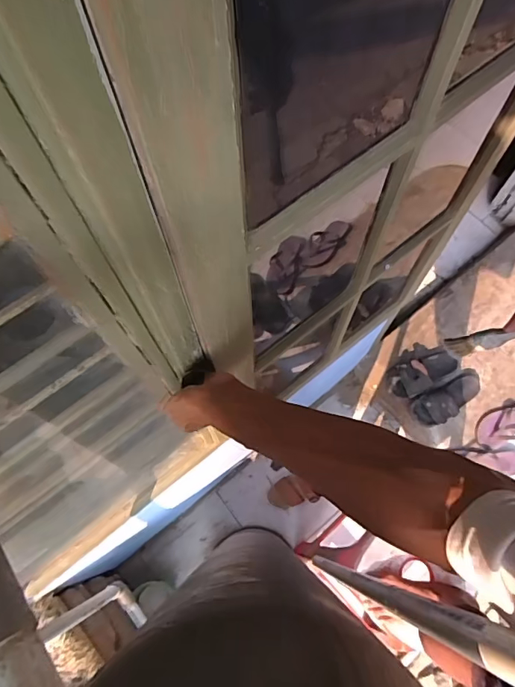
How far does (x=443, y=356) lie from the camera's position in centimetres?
161.2

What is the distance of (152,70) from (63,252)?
14.1cm

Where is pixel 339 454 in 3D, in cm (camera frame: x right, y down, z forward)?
(6.4, 8.7, 36.8)

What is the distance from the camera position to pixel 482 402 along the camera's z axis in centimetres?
162.4

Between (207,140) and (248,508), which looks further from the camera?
(248,508)

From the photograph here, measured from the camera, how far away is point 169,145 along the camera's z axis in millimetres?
251

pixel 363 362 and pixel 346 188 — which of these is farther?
pixel 363 362

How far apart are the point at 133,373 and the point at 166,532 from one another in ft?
3.766

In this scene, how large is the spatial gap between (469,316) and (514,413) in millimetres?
366

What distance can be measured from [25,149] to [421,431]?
1.545 m

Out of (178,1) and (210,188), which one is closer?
(178,1)

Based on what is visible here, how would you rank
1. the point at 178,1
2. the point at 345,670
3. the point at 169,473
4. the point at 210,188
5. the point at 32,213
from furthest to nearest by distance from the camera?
1. the point at 169,473
2. the point at 210,188
3. the point at 32,213
4. the point at 345,670
5. the point at 178,1

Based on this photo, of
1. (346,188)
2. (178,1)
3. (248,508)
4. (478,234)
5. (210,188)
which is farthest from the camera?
(478,234)

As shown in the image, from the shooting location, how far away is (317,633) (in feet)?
0.817

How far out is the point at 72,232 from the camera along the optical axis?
0.286 meters

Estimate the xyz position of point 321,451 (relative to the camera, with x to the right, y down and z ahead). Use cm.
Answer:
(5.1, 8.6, 37.4)

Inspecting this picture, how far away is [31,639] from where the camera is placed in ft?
0.548

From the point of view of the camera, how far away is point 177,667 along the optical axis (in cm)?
23.2

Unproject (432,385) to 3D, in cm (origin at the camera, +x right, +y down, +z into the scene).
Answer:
(58.5, 14.1, 156.0)

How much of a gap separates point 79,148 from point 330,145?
2.297m

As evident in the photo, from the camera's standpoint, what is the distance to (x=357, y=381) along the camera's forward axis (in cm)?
169.7

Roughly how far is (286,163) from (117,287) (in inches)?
83.76

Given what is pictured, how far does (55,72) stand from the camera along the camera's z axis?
193 mm
